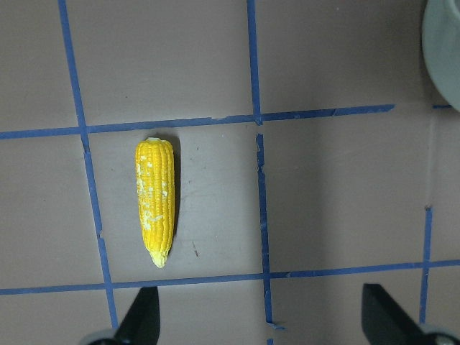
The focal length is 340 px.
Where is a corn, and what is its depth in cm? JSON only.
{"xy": [154, 152], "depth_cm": 41.7}
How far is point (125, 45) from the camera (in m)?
0.42
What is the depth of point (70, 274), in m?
0.50
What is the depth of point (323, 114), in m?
0.44
